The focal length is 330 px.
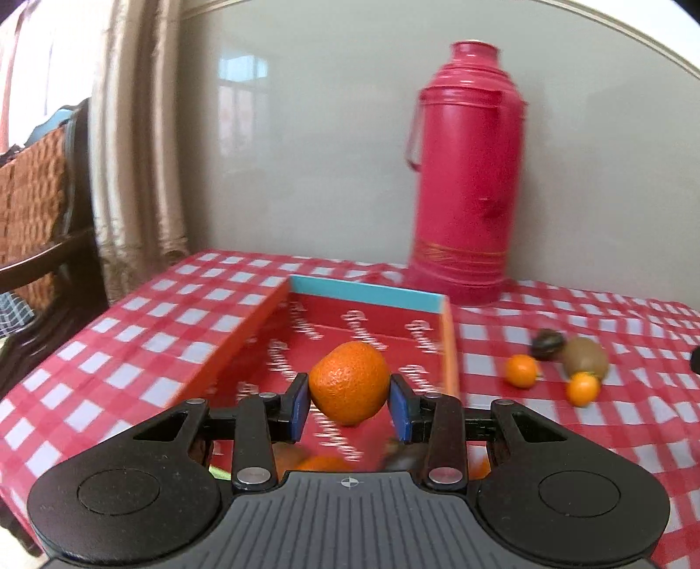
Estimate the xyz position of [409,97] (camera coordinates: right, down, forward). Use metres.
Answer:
(0.097, -0.335, 0.452)

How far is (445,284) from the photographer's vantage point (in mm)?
416

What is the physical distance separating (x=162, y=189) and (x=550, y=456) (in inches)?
26.57

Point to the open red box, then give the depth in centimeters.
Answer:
(372, 324), 34.9 centimeters

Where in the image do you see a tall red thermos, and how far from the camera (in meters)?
[466, 175], 0.351 meters

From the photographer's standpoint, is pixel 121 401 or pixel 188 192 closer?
pixel 121 401

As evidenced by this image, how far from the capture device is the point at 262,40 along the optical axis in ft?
1.46

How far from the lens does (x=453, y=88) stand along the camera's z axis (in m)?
0.32

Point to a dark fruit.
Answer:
[547, 343]

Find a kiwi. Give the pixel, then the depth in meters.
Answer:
(586, 356), 0.263 meters

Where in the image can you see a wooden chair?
(39,219)

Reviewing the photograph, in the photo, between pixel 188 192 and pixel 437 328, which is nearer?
pixel 437 328

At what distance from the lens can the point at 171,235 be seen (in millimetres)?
576

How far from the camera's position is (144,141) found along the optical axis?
1.581ft

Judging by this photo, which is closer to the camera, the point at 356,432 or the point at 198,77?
the point at 356,432

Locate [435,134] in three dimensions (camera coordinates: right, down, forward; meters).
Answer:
(0.106, -0.209, 0.358)

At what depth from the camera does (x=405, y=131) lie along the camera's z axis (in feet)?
1.57

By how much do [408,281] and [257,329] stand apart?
0.26m

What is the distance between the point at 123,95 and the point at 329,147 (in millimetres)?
413

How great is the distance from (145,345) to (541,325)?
0.48 metres

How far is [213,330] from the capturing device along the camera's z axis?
1.139 ft

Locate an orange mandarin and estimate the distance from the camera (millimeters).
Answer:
(349, 389), 127 millimeters

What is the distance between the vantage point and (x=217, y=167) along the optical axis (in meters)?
0.57
